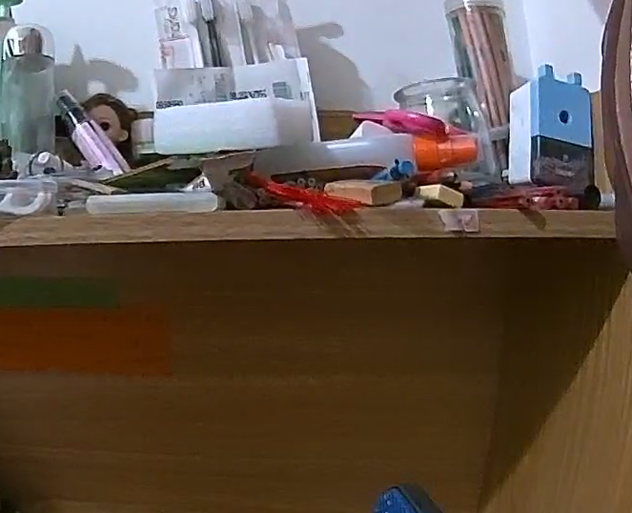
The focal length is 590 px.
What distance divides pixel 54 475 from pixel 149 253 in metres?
0.237

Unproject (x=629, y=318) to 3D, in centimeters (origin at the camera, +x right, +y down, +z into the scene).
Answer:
(20.5, 3.1, 33.7)

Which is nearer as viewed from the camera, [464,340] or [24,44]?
[24,44]

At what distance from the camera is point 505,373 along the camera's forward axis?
0.524 m

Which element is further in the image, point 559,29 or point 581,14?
point 559,29

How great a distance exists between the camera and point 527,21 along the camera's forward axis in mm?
550

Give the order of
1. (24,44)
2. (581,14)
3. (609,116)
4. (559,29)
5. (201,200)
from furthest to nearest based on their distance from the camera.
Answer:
1. (559,29)
2. (581,14)
3. (24,44)
4. (201,200)
5. (609,116)

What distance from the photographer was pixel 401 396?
21.02 inches

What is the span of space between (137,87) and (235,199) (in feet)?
0.873

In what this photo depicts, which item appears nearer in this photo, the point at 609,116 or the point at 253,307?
the point at 609,116

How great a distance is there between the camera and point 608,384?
0.355 meters

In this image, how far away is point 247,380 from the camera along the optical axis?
20.37 inches

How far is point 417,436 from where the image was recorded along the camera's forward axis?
53.7 cm

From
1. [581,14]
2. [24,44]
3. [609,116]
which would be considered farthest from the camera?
[581,14]

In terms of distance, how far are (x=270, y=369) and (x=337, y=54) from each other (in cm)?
29.4

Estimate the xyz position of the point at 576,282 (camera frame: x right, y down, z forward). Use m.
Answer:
(0.196, 0.013, 0.408)

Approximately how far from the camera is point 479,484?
546 millimetres

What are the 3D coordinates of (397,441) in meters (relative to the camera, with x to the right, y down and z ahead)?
(0.084, 0.169, 0.536)

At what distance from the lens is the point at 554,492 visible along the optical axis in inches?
15.86

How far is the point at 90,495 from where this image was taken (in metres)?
0.503

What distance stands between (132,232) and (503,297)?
372mm

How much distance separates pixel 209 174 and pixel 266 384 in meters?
0.269

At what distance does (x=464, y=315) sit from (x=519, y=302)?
5.7 centimetres
